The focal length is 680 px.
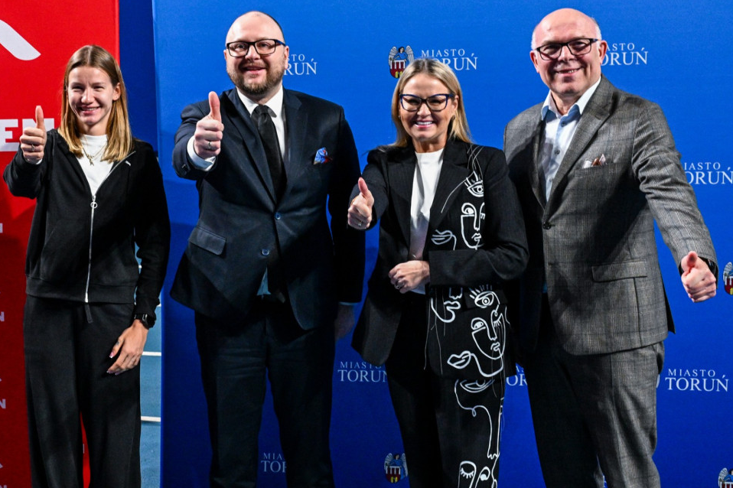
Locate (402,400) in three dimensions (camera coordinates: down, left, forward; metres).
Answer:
(0.53, -0.12, 2.31)

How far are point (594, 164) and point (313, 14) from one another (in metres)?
1.58

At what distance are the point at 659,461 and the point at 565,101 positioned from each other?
1.81 m

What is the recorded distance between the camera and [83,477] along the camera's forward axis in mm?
2673

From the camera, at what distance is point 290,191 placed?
8.07 ft

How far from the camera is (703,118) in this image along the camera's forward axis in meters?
3.02

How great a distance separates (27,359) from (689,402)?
2.81 m

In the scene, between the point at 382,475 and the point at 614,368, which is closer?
the point at 614,368

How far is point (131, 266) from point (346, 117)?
1.23 meters

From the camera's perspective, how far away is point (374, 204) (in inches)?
87.6

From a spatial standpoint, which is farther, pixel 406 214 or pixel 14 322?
pixel 14 322

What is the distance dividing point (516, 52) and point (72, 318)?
7.14ft

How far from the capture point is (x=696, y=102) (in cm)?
301

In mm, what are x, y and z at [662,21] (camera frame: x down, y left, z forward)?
(-970, -1290, 2982)

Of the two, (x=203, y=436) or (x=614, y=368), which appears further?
(x=203, y=436)

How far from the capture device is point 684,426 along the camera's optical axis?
3.14 m

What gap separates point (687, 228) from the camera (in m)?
2.04

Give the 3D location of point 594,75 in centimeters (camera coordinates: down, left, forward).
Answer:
(-58, -79, 236)

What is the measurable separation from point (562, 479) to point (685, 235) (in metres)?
1.00

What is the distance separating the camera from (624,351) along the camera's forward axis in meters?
2.27

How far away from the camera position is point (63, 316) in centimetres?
249
